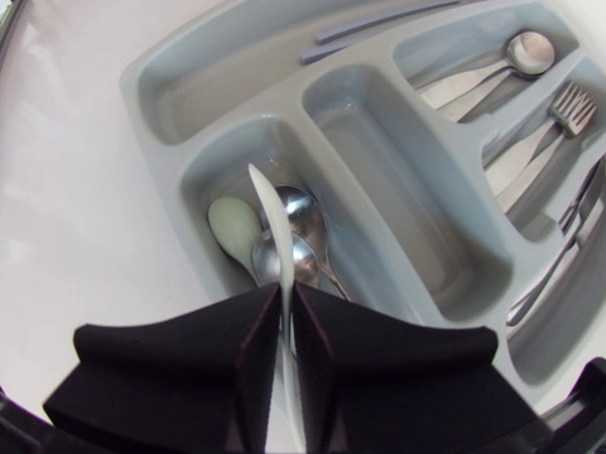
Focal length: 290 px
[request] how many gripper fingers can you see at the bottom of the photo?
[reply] there are two gripper fingers.
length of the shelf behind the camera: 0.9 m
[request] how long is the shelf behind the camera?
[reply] the shelf behind the camera is 0.9 m long.
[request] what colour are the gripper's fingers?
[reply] black
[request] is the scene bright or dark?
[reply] it's bright, with the pale surface looking a bit washed out.
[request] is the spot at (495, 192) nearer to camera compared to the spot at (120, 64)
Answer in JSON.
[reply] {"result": true}
